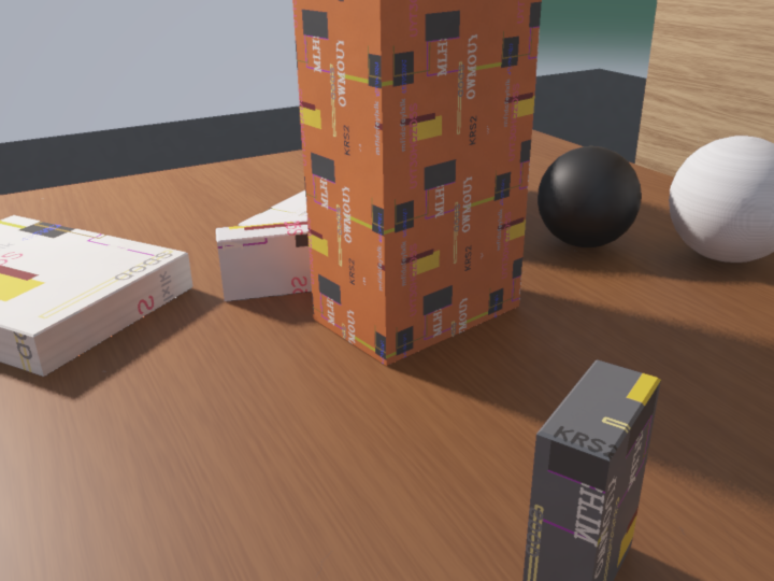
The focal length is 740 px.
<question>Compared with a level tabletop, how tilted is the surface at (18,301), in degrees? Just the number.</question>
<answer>0</answer>
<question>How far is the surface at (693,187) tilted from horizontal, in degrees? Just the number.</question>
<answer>70</answer>
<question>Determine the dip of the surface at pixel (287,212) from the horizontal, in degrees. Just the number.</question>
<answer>0</answer>
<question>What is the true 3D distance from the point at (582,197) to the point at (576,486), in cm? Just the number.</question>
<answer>24.4</answer>
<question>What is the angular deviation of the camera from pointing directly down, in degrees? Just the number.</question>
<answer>64</answer>
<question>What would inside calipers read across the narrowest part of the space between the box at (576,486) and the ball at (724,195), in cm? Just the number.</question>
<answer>20.5</answer>
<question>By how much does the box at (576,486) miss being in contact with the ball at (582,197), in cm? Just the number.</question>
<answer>20.1</answer>
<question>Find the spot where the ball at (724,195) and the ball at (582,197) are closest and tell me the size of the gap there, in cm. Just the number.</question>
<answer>1.5</answer>
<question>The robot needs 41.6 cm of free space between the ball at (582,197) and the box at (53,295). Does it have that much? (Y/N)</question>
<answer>N</answer>
